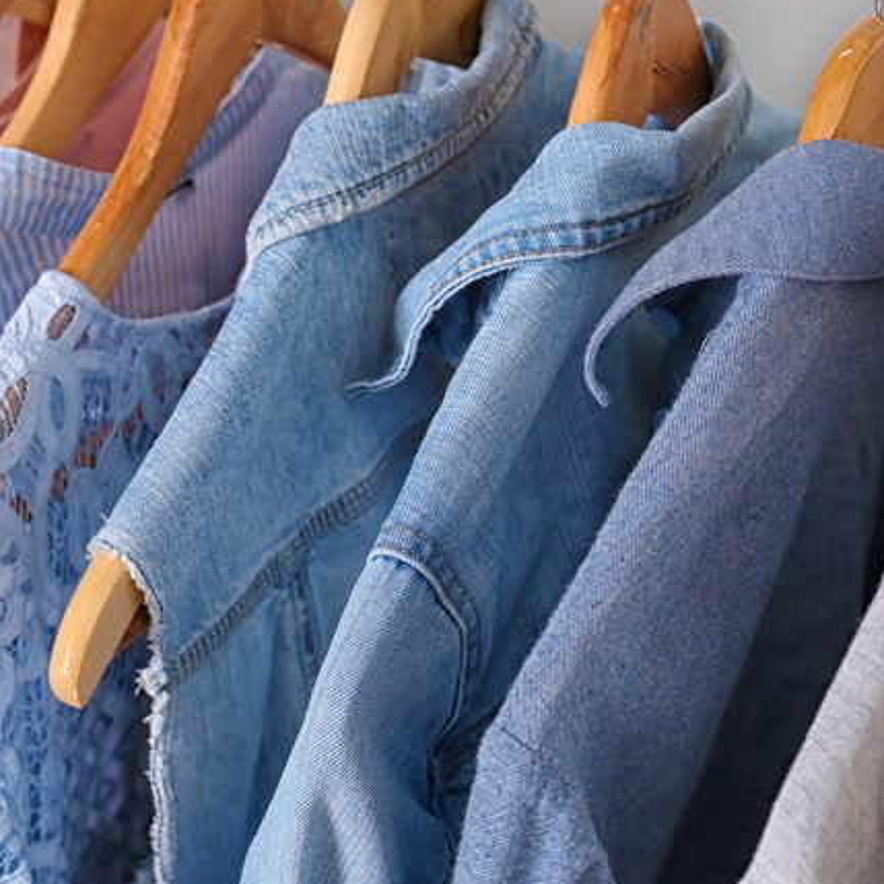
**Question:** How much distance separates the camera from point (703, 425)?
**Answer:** 22.7 inches

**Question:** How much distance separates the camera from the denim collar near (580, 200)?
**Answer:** 25.0 inches

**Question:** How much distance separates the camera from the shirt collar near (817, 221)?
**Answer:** 23.0 inches

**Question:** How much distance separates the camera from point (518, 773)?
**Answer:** 21.3 inches

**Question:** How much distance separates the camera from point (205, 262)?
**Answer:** 31.1 inches

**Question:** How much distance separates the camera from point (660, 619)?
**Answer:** 22.2 inches

